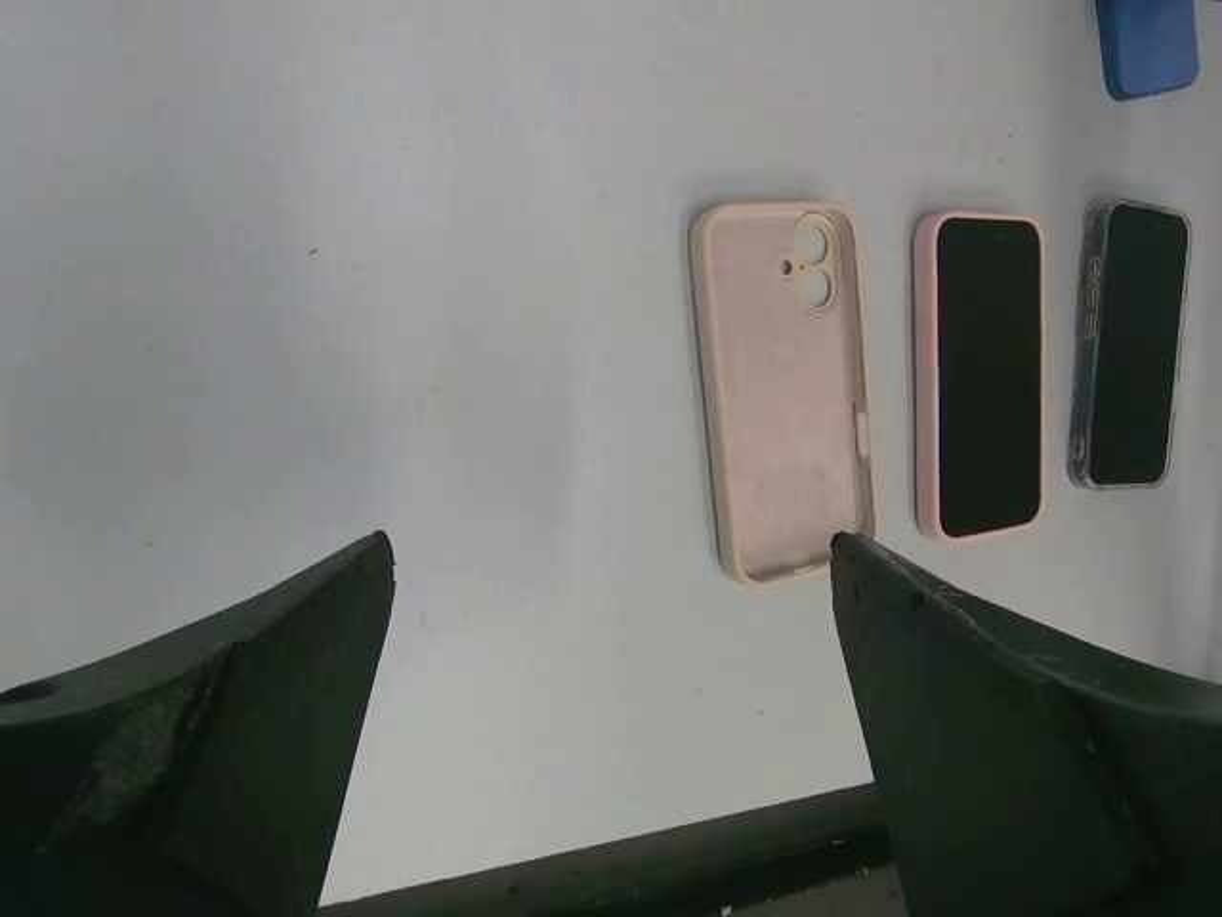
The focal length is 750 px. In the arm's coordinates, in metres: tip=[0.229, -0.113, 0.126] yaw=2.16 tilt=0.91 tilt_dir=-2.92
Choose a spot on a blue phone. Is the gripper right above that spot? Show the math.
Blue phone: pixel (1146, 48)
Going straight down, the gripper lands at: (467, 501)
Offset right in the image ~ 0.352 m
Offset up in the image ~ 0.218 m
Image right, in the arm's axes = (cos(yaw), sin(yaw)) = (cos(2.16), sin(2.16)) = (-0.556, 0.831)
Image up, in the arm's axes = (-sin(yaw), cos(yaw)) = (-0.831, -0.556)
Move = offset right * image right + offset up * image up = 0.352 * (-0.556, 0.831) + 0.218 * (-0.831, -0.556) = (-0.377, 0.171) m
Target = tip + move = (0.229, -0.113) + (-0.377, 0.171) = (-0.148, 0.058) m
Length of the move = sqrt((-0.377)**2 + 0.171**2) = 0.414 m
Lined up (within 0.02 m)? 0.414 >= 0.02, so no
